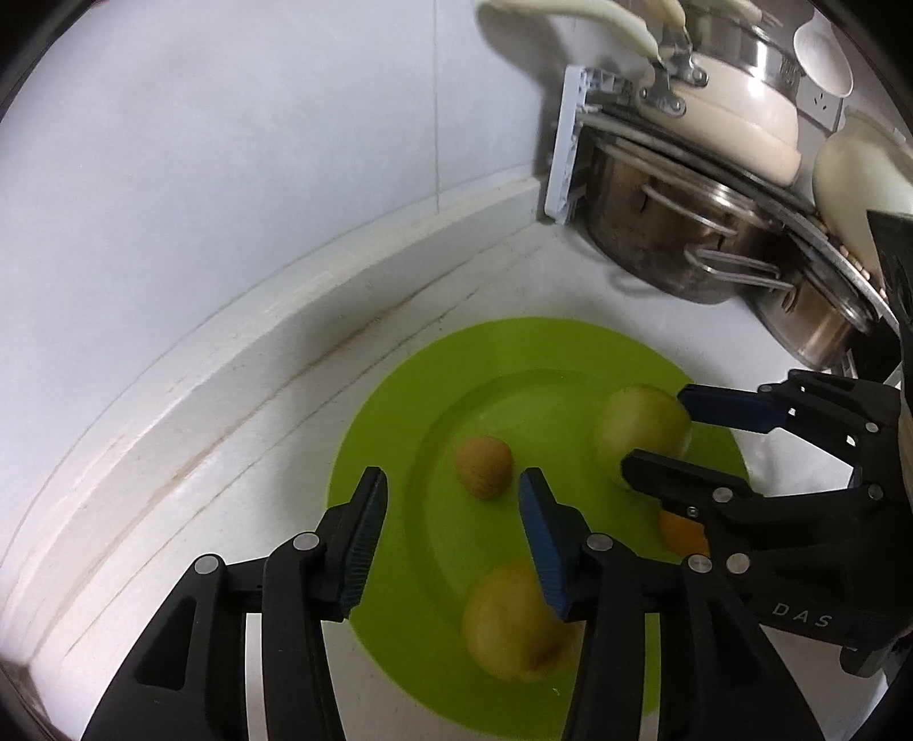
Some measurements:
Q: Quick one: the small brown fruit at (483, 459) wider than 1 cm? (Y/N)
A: Y.
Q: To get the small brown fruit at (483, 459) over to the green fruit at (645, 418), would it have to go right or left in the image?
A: Right.
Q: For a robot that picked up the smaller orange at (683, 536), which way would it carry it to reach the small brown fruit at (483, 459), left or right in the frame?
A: Left.
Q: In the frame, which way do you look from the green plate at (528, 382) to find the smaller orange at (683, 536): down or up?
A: Down.
